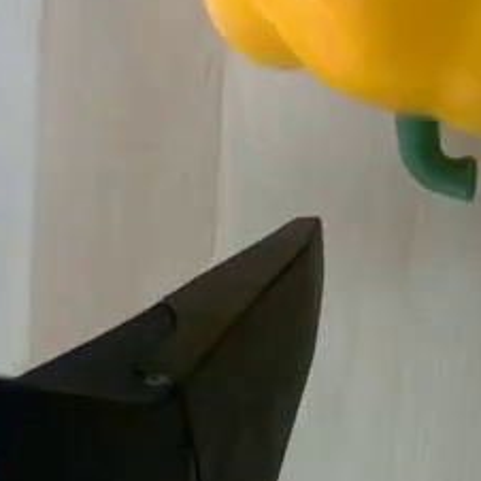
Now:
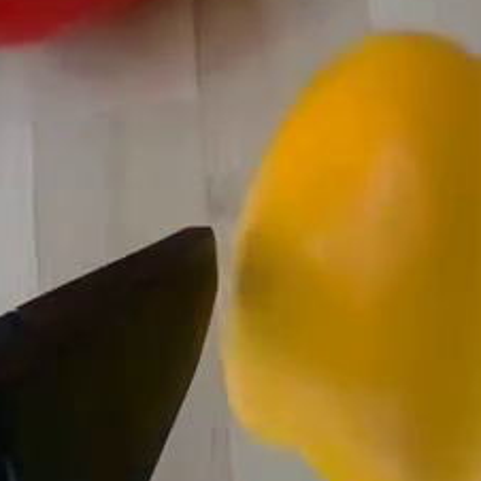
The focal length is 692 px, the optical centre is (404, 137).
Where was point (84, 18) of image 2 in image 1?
out of view
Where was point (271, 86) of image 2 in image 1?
out of view
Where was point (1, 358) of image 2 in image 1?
on the gripper
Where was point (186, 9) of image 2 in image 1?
out of view
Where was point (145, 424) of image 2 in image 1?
on the gripper
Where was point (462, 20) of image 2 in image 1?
out of view
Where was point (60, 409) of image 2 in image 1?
on the gripper
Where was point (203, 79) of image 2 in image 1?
out of view
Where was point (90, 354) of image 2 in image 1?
on the gripper
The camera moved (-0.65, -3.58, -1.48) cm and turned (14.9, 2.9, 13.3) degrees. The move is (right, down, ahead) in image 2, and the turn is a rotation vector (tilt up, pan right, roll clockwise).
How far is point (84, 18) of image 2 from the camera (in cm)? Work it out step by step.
In image 1: out of view, so can't triangulate
Depth ≈ 16.0 cm
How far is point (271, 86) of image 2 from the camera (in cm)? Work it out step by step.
In image 1: out of view, so can't triangulate
Depth ≈ 18.0 cm
